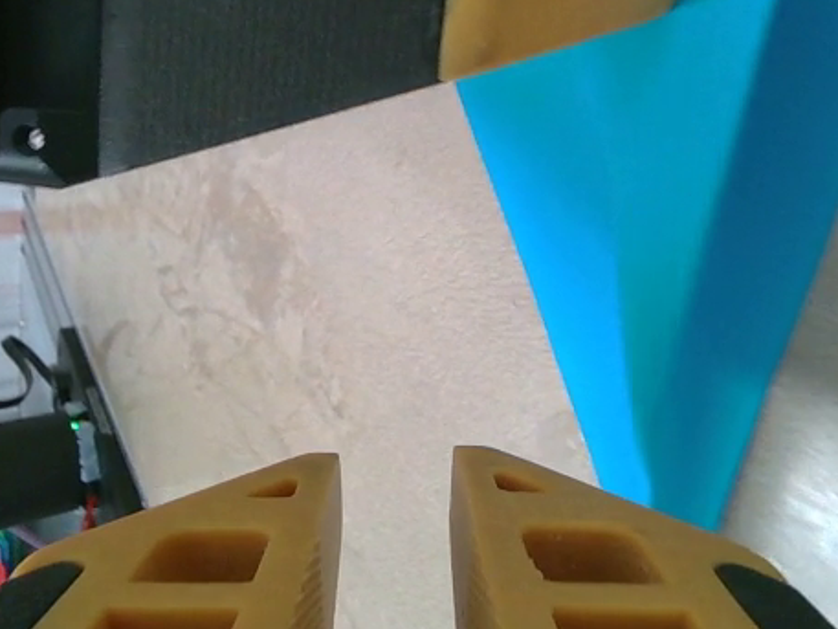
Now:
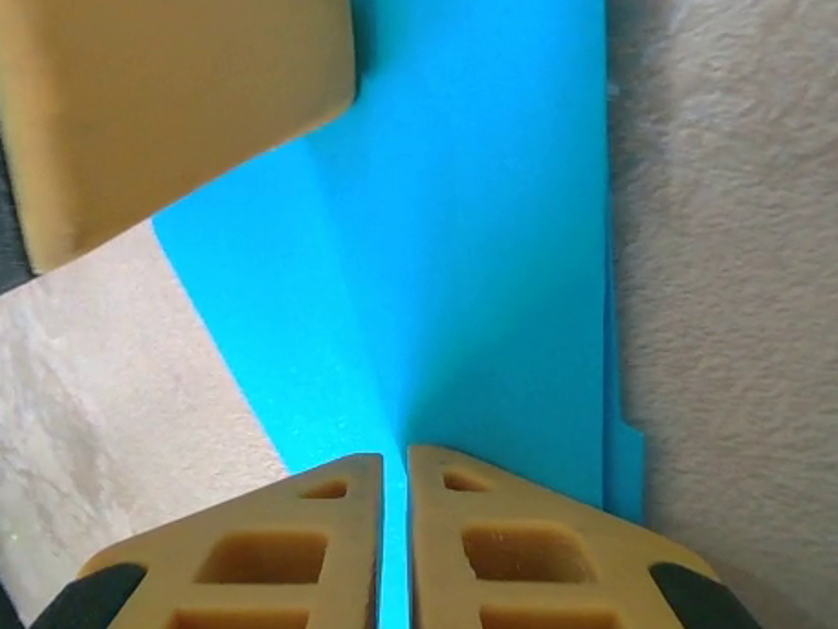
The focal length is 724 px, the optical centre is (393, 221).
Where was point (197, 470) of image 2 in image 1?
[400, 240]
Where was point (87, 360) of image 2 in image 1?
[301, 167]
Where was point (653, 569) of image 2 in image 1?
on the gripper
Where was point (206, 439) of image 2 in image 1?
[419, 204]
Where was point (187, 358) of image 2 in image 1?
[421, 128]
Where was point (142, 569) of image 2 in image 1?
on the gripper
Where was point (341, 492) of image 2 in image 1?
on the gripper
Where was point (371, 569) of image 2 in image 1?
on the gripper
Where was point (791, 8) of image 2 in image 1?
out of view
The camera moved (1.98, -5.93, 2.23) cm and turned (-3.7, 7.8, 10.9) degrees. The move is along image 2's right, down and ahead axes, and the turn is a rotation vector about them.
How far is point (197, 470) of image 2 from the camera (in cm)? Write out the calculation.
Match in image 1: (400, 240)
Lens distortion: small
With the camera's turn undone = (400, 240) rotated by (3.7, -7.8, -10.9) degrees = (301, 201)
Parallax in y = 201 - 470 = -269 px
Pixels from centre = 201 - 221 = -20 px
Depth = (focal length × move down - pixels from centre × move ahead) / parallax = (724 × (-5.93) - (-20) × 2.23) / (-269) = (-4293.32 - (-44.6)) / (-269) = -4248.72 / (-269) = 15.8 cm
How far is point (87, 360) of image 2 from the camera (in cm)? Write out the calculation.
Match in image 1: (301, 167)
Lens distortion: small
With the camera's turn undone = (301, 167) rotated by (3.7, -7.8, -10.9) degrees = (185, 146)
Parallax in y = 146 - 360 = -214 px
Pixels from centre = 146 - 221 = -75 px
Depth = (focal length × move down - pixels from centre × move ahead) / parallax = (724 × (-5.93) - (-75) × 2.23) / (-214) = (-4293.32 - (-167.25)) / (-214) = -4126.07 / (-214) = 19.3 cm
